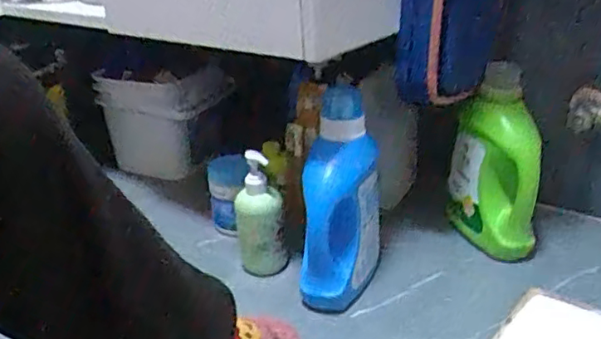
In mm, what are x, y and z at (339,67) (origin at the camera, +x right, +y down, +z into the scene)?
(57, -147, 870)

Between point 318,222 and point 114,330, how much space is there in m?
0.351

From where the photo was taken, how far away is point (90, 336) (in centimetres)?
49.4

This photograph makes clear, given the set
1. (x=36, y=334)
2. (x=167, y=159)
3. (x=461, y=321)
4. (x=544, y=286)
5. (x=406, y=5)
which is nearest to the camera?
(x=36, y=334)

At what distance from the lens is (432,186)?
38.32 inches

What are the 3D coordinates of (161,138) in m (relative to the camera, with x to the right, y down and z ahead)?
(-0.250, -0.056, 1.078)

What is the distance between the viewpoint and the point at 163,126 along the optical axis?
1.079 m

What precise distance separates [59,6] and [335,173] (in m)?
0.597

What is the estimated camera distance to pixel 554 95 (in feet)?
2.910

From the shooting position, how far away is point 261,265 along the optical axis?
884 mm

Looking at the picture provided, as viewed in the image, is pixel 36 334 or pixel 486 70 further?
pixel 486 70

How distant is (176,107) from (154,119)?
0.045 meters

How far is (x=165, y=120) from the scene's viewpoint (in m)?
1.081

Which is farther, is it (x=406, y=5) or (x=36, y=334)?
(x=406, y=5)

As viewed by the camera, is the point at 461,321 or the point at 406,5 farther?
the point at 461,321

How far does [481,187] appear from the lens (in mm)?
913

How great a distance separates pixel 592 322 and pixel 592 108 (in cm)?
33.1

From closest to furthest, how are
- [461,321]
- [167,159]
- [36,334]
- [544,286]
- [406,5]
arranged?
1. [36,334]
2. [406,5]
3. [461,321]
4. [544,286]
5. [167,159]

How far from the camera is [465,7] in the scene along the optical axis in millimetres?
692

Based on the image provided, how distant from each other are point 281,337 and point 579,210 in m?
0.622

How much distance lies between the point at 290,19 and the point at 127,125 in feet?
1.772

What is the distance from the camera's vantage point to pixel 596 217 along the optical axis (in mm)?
1015

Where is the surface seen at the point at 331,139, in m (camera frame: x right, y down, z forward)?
(0.041, -0.040, 0.783)
